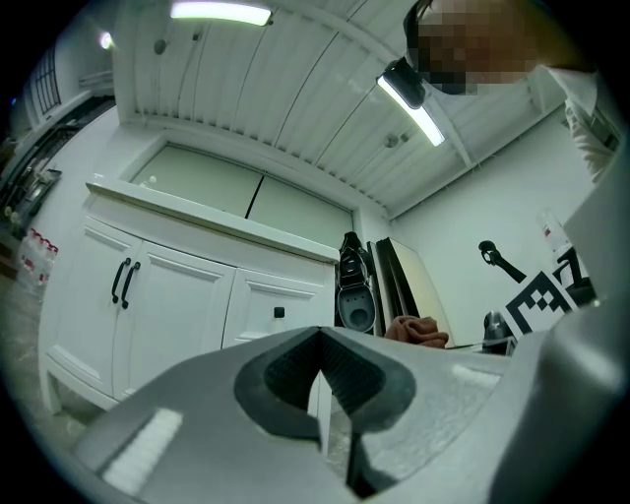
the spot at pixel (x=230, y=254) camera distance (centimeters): 40.2
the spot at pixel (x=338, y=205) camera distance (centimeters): 263.0
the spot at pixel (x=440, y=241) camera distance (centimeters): 205.3
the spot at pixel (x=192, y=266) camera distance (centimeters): 33.3
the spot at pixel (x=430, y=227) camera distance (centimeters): 223.6
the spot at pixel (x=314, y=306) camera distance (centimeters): 47.6
